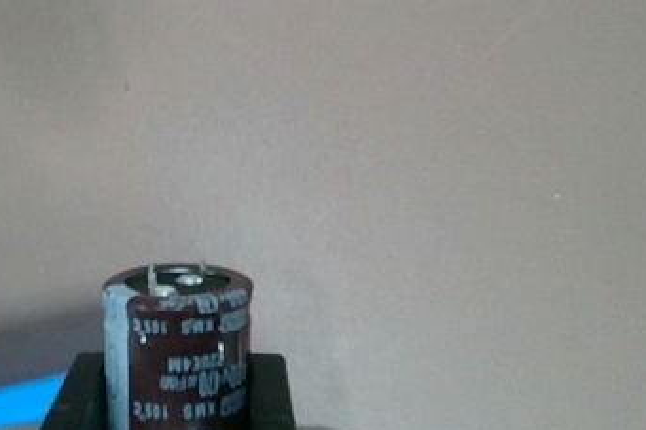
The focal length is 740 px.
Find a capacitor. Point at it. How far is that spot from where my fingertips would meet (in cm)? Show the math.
Where the fingertips would meet: at (177, 422), depth ≈ 16.4 cm
Capacitor: at (177, 321), depth ≈ 13.3 cm
Forward = object depth − fingertip depth = 13.3 − 16.4 = -3.1 cm
Right of the fingertips ≈ 0.2 cm
Down from the fingertips ≈ -3.0 cm
Total distance = √(forward² + right² + down²) = √((-3.1)² + 0.2² + (-3.0)²) = 4.3 cm
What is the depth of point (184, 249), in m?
0.309
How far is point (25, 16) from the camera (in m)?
0.280
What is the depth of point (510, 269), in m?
0.332
